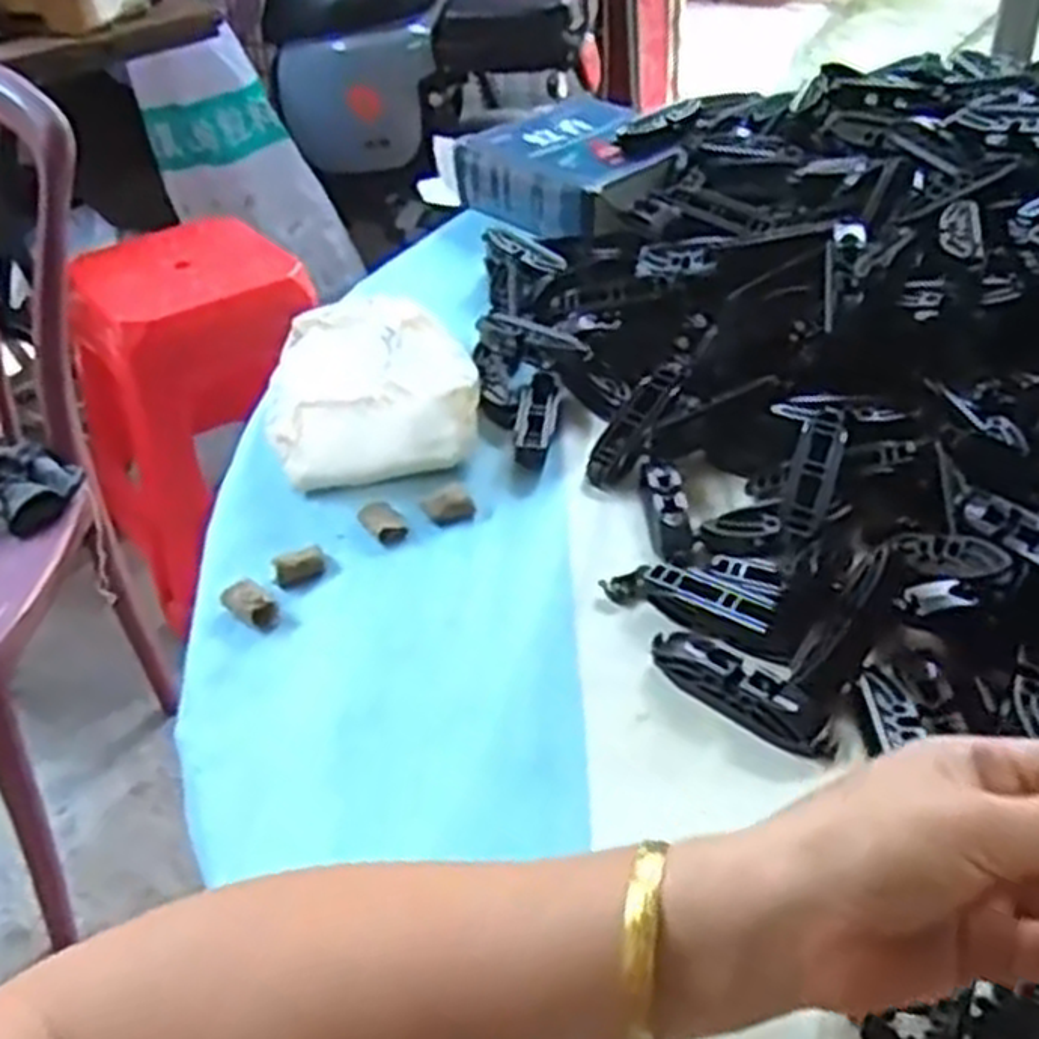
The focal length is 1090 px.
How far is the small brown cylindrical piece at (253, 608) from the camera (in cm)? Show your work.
Opposite edges: (224, 589), (274, 624)
Physical size ~ 2.7 cm
Size in the image = sqrt((274 - 224)**2 + (624 - 589)**2) = 61 px
Distance from the camera = focal length * physical size / size in the image = 1090 * 2.7 / 61 = 48.2 cm
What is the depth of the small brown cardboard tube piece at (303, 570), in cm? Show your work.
Opposite edges: (274, 574), (326, 560)
Physical size ~ 2.5 cm
Size in the image = sqrt((326 - 274)**2 + (574 - 560)**2) = 54 px
Distance from the camera = focal length * physical size / size in the image = 1090 * 2.5 / 54 = 50.5 cm
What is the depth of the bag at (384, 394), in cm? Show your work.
Opposite edges: (266, 396), (479, 396)
Physical size ~ 11.7 cm
Size in the image = 479 - 266 = 213 px
Distance from the camera = focal length * physical size / size in the image = 1090 * 11.7 / 213 = 59.9 cm
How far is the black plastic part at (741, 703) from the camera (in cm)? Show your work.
Opposite edges: (654, 638), (830, 743)
Physical size ~ 8.1 cm
Size in the image = sqrt((830 - 654)**2 + (743 - 638)**2) = 205 px
Distance from the camera = focal length * physical size / size in the image = 1090 * 8.1 / 205 = 43.1 cm
